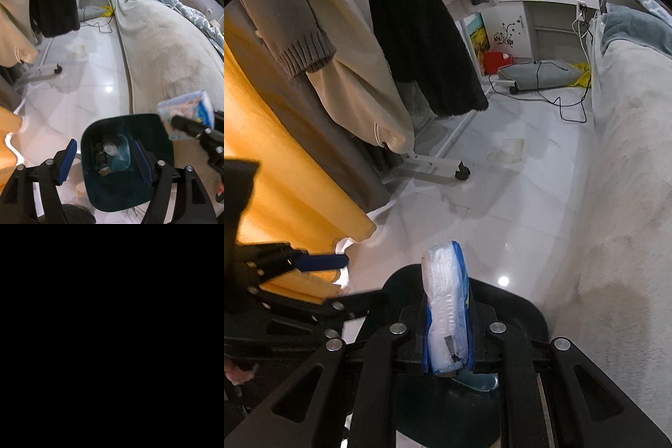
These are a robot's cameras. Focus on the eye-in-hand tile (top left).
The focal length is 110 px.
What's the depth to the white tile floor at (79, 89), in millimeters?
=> Relative to the camera, the white tile floor at (79, 89) sits at a depth of 528 mm.
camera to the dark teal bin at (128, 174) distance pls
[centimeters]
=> Seen from the camera, the dark teal bin at (128, 174) lies at a depth of 40.7 cm.
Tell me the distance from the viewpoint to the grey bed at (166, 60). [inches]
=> The camera sees the grey bed at (166, 60) at a depth of 9.8 in.
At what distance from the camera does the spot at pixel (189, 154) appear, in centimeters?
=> The estimated depth of the spot at pixel (189, 154) from the camera is 17.4 cm.
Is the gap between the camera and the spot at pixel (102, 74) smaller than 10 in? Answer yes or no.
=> No
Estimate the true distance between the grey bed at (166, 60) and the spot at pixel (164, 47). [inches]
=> The grey bed at (166, 60) and the spot at pixel (164, 47) sit about 1.9 in from each other.
